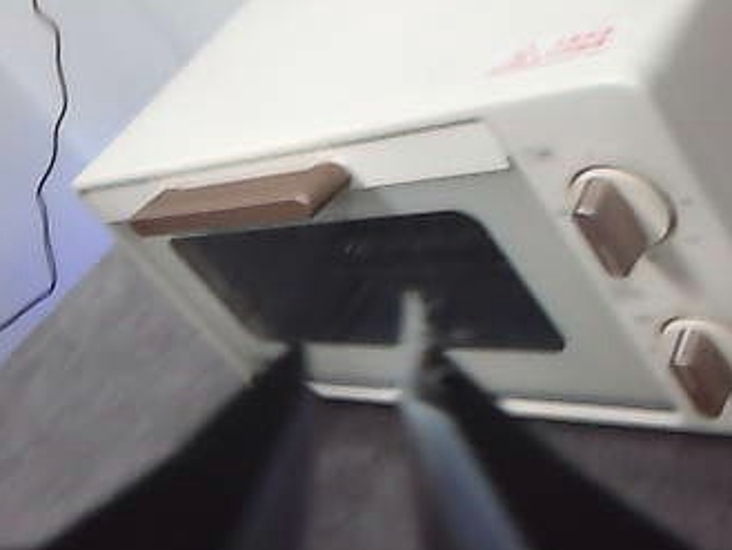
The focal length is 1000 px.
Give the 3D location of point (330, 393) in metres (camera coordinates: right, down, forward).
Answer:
(-0.020, 0.067, 0.588)

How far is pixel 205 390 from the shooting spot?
0.72 meters

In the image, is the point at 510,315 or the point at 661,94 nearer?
the point at 661,94

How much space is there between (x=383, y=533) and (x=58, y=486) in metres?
0.32

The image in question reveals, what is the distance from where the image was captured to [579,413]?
1.504 feet

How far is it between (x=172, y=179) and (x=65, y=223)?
92.1 centimetres

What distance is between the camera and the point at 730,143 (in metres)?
0.33

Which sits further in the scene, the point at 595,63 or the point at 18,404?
the point at 18,404

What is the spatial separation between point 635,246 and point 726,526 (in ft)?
0.47

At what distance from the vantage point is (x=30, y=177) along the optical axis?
4.320ft

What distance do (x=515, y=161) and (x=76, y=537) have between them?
278mm

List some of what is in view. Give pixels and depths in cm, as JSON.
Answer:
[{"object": "oven", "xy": [595, 18], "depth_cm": 33.4}]

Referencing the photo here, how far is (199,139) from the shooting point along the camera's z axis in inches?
18.53

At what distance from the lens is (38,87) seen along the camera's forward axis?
1.31 meters

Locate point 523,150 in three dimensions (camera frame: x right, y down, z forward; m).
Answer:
(0.054, -0.043, 0.340)

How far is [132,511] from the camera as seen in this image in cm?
8.9

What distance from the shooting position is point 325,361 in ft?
1.83

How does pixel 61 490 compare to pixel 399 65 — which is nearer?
pixel 399 65
